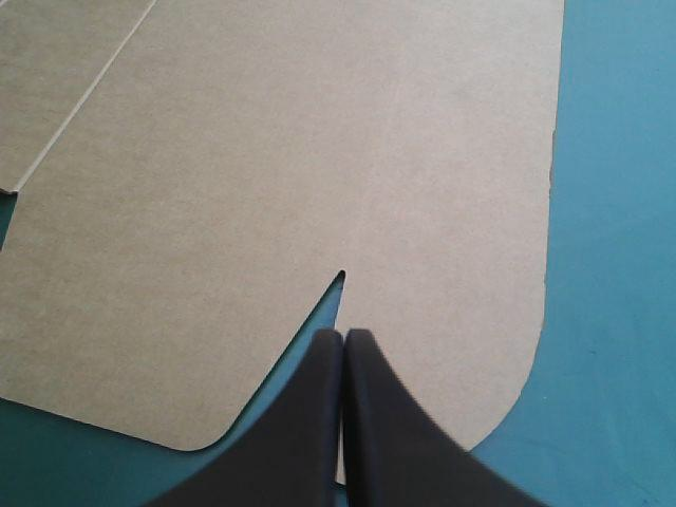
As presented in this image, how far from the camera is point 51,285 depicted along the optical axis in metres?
0.254

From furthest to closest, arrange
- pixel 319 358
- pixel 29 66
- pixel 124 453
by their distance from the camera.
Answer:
pixel 29 66 → pixel 124 453 → pixel 319 358

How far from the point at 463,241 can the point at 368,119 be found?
9.7 centimetres

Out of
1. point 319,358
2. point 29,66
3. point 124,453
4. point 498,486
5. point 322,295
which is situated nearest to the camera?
point 498,486

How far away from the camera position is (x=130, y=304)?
0.251 meters

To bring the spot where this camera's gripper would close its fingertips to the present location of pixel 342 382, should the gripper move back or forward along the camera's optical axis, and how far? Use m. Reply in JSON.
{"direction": "back", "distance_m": 0.024}

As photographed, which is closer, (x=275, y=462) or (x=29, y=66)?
(x=275, y=462)

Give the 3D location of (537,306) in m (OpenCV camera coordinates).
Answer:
(0.100, 0.039, 0.262)

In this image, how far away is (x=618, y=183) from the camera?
0.304 meters

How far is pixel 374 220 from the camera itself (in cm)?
28.2

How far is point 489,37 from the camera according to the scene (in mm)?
363

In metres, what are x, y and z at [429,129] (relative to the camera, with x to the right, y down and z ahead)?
(0.056, -0.061, 0.318)

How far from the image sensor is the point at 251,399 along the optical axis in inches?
9.16

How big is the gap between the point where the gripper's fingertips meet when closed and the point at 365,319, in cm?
13.2

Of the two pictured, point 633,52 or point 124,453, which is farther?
point 633,52

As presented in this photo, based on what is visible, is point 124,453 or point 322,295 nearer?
point 124,453

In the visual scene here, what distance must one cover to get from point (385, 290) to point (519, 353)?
0.070 metres

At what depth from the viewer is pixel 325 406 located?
0.085 metres

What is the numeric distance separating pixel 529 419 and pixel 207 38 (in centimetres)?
29.5

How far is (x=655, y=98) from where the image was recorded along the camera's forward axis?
0.340 metres

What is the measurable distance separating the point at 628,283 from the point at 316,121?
193 mm

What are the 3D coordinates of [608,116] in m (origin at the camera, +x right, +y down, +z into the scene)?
(0.171, -0.071, 0.330)

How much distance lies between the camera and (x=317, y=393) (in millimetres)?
89

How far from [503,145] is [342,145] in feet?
0.317

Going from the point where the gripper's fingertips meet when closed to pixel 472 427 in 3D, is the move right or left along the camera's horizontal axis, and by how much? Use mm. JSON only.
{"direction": "right", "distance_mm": 58}

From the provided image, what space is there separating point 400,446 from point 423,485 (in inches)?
0.41

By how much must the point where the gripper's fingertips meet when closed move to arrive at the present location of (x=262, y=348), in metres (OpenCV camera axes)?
(-0.036, 0.023, 0.121)
